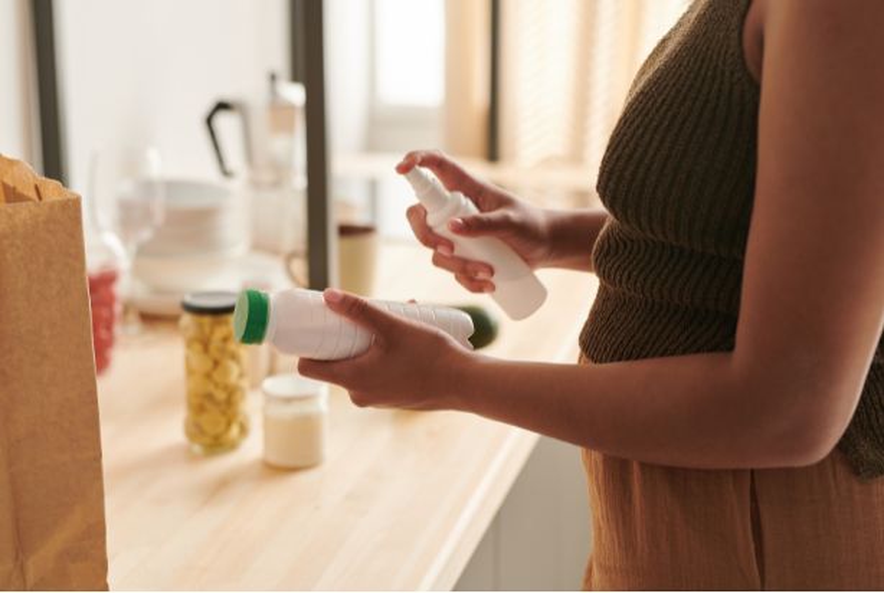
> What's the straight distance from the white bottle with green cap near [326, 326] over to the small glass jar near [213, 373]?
My estimate is 17.1 in.
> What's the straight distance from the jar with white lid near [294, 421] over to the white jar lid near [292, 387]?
My estimate is 1.6 in.
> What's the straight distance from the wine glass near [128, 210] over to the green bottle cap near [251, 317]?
My estimate is 29.2 in.
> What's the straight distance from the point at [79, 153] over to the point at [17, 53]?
My estimate is 6.8 in.
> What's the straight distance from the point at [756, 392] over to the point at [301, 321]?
My estimate is 12.4 in.
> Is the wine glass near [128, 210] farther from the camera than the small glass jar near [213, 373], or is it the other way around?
The wine glass is further away.
